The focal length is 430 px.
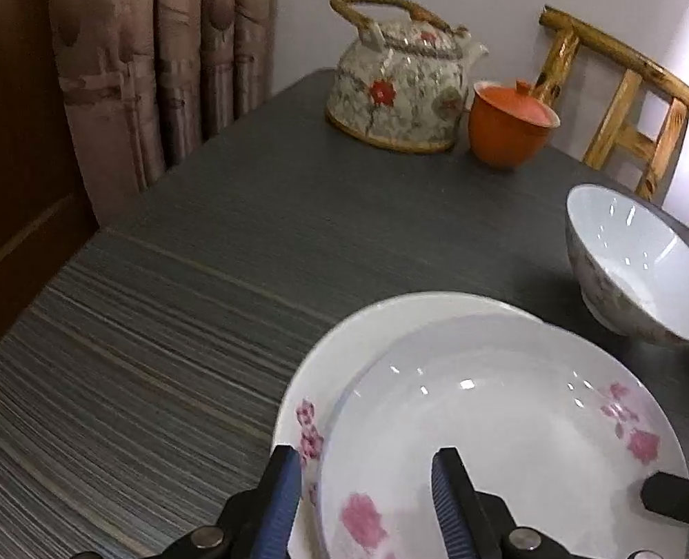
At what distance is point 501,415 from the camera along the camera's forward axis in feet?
0.636

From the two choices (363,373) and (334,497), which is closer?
(334,497)

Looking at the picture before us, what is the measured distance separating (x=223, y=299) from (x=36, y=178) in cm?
66.1

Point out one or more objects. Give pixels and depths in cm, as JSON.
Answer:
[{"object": "dark table", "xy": [151, 350], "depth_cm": 20.9}, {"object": "orange lidded cup", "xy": [510, 122], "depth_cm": 34.6}, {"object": "large bowl", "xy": [640, 275], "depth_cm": 28.9}, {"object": "blue-rimmed top plate", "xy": [496, 432], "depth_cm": 18.9}, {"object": "floral teapot", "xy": [399, 88], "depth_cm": 34.3}, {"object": "bamboo chair", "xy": [668, 138], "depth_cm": 48.6}]

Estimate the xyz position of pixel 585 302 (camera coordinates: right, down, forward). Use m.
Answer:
(0.184, 0.012, 0.286)

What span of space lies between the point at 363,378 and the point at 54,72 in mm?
764

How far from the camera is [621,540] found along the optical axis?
0.486 ft

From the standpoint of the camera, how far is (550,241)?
13.10 inches

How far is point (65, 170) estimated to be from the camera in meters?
0.685

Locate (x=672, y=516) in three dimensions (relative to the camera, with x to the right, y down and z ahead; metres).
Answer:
(0.163, 0.111, 0.137)

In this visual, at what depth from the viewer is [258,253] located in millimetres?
268

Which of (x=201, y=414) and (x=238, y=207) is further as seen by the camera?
(x=238, y=207)

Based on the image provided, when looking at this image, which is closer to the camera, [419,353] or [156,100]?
[419,353]

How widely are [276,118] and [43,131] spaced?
525 mm

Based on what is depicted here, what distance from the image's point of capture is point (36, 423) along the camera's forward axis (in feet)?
0.549

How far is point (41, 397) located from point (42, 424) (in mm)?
16

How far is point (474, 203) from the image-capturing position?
13.69 inches

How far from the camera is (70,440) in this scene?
0.166 metres
